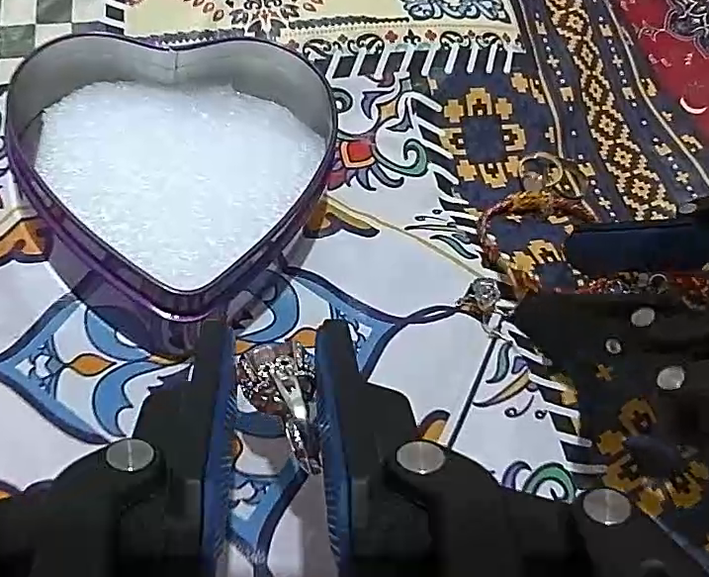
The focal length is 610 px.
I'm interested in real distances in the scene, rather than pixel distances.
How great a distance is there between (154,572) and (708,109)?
309mm

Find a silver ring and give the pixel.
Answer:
[278,382]

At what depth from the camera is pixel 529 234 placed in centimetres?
21.8

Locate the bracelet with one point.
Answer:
(505, 219)

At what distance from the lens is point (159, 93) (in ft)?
0.58

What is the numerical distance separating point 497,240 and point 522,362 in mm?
48

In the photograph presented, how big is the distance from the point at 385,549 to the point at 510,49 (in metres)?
0.22

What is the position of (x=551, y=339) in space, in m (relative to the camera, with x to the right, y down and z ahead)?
(0.061, 0.017, 0.182)

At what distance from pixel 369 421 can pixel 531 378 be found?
100 millimetres

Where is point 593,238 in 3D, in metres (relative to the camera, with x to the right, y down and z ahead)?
(0.079, -0.014, 0.190)

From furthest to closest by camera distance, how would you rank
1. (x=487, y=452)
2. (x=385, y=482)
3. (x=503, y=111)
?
(x=503, y=111)
(x=487, y=452)
(x=385, y=482)

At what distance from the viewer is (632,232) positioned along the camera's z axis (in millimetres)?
183

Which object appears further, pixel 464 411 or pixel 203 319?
pixel 464 411

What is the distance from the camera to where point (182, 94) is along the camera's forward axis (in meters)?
0.18

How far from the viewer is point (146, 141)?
0.17m

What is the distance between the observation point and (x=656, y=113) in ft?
0.89

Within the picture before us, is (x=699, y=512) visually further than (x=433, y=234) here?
No

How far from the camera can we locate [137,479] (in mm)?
77

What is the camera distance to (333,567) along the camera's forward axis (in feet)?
0.43

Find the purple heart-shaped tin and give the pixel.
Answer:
(120, 288)
